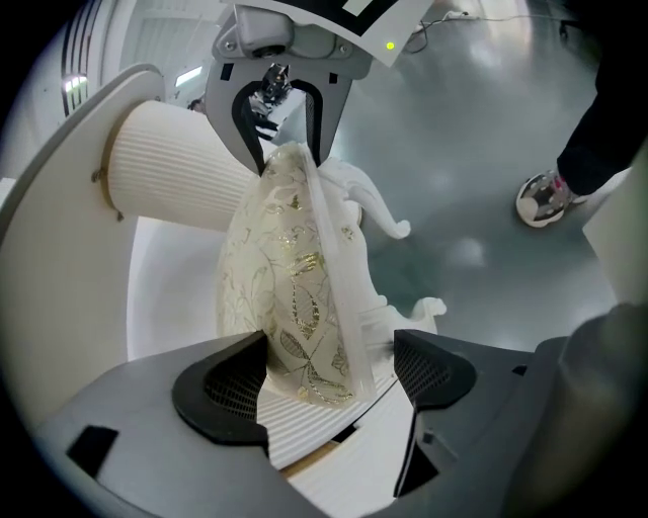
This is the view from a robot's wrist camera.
Q1. How far is the spot at (x=416, y=223) beyond the spot at (x=457, y=294) as seen from the camera?
A1. Around 3.5 inches deeper.

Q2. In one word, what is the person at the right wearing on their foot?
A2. Sneaker

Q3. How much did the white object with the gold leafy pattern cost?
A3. Can't tell from the photo.

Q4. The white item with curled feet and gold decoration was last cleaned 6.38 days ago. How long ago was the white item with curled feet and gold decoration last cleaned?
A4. It was last cleaned 6.38 days ago.

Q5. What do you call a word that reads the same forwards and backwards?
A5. A word that reads the same in both directions is called a palindrome.

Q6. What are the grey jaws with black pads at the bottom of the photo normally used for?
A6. They are normally used for gripping and holding objects.

Q7. I'd like to know which is nearer the camera: the spot at (x=315, y=272) or the spot at (x=387, y=291).
A7. the spot at (x=315, y=272)

Q8. Please tell me whether the spot at (x=367, y=220) or the spot seen at (x=304, y=292) is farther from the camera.
A8. The spot at (x=367, y=220) is deeper.

